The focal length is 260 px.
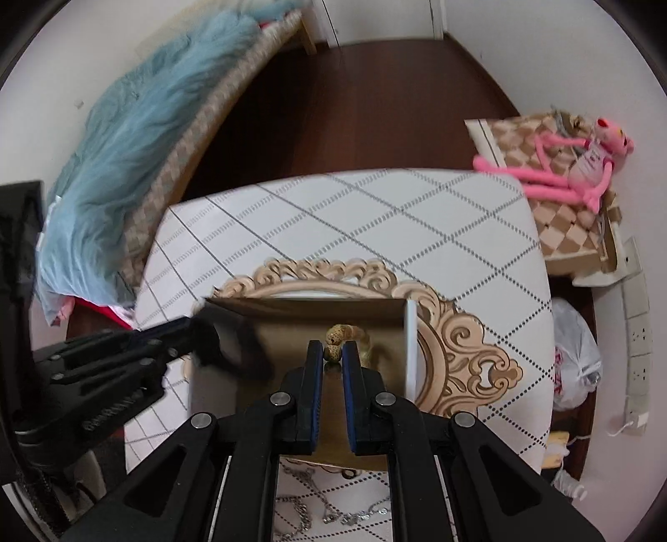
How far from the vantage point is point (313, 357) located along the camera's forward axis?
0.10 meters

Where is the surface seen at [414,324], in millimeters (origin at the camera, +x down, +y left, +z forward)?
(27, -54, 159)

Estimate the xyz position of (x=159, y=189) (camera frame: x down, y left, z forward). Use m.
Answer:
(-0.219, 0.404, 0.471)

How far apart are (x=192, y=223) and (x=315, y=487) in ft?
1.29

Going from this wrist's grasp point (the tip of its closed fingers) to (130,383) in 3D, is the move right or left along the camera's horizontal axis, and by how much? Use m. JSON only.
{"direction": "left", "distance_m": 0.084}

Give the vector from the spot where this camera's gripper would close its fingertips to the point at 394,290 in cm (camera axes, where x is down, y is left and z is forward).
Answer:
(-3.0, -5.9, 11.4)

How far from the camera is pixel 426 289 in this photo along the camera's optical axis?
234 millimetres

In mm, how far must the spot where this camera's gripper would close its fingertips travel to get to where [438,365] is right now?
129

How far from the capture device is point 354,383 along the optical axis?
89 mm

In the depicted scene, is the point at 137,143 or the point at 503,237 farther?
the point at 137,143

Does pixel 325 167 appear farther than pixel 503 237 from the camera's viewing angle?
Yes

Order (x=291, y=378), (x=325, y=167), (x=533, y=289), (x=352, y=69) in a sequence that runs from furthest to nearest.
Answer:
(x=352, y=69) > (x=325, y=167) > (x=533, y=289) > (x=291, y=378)

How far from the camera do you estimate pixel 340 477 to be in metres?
0.19

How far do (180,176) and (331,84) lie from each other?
3.791 feet

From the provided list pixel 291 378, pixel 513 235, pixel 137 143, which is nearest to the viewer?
pixel 291 378

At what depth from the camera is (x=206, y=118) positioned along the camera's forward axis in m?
0.56

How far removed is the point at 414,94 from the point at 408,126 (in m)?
0.30

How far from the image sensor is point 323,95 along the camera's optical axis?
3.704 ft

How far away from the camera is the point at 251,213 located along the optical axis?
325 millimetres

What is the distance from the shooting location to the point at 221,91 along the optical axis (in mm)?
602

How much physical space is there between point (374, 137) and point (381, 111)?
207 mm

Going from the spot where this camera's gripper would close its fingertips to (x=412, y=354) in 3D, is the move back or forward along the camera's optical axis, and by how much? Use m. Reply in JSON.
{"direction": "forward", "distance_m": 0.024}

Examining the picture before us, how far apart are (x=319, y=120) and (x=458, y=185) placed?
104.1 cm

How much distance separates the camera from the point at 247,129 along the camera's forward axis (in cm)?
117.0

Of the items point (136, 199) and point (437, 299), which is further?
point (136, 199)

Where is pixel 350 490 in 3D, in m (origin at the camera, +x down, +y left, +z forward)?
(0.198, -0.018, 0.187)

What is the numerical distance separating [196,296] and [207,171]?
1.11m
